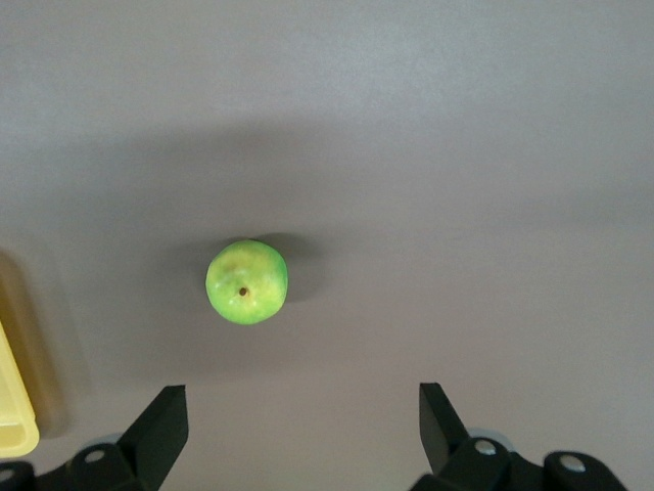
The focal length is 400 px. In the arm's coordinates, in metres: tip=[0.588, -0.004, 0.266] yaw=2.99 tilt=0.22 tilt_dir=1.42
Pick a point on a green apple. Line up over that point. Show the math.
Green apple: pixel (248, 273)
Where the gripper would land: (315, 220)
Error right in the image ≈ -0.061 m
Error up in the image ≈ -0.032 m
Image right, in the arm's axes = (cos(yaw), sin(yaw)) = (cos(2.99), sin(2.99)) = (-0.989, 0.151)
Image up, in the arm's axes = (-sin(yaw), cos(yaw)) = (-0.151, -0.989)
Move = error right × image right + error up × image up = -0.061 × (-0.989, 0.151) + (-0.032) × (-0.151, -0.989) = (0.065, 0.022) m
New position = tip + move = (0.588, -0.004) + (0.065, 0.022) = (0.653, 0.018) m
Distance to move = √(0.065² + 0.022²) = 0.069 m
Lined up to begin with (within 0.02 m)? 0.069 ≥ 0.02, so no
